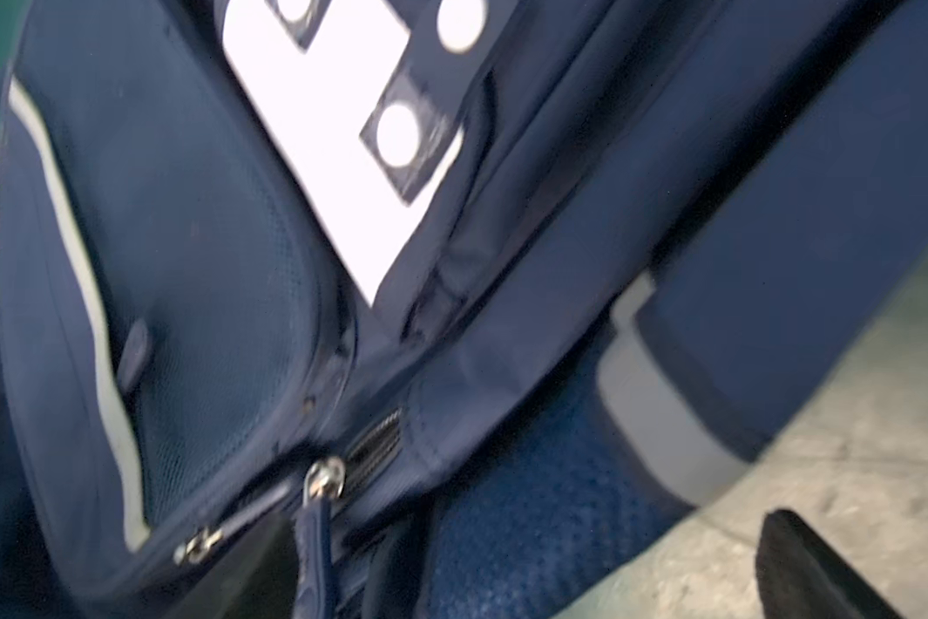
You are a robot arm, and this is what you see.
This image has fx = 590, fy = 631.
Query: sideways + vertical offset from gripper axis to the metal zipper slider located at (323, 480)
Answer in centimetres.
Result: Left: 5.3 cm, down: 3.9 cm.
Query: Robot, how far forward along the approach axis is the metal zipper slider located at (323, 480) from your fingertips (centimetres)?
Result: 5.2 cm.
